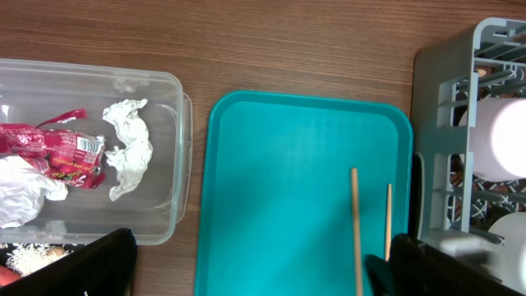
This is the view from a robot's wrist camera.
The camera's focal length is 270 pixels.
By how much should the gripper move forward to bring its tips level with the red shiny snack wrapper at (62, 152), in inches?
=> 9.4 in.
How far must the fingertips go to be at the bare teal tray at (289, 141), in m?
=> 0.310 m.
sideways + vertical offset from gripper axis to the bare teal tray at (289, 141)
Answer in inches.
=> 1.5 in right, 3.7 in down.
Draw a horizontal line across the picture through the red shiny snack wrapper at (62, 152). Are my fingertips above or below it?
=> Below.
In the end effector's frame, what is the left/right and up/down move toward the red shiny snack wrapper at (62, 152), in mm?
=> 265 mm left, 85 mm down.
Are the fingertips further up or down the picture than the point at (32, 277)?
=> Up.
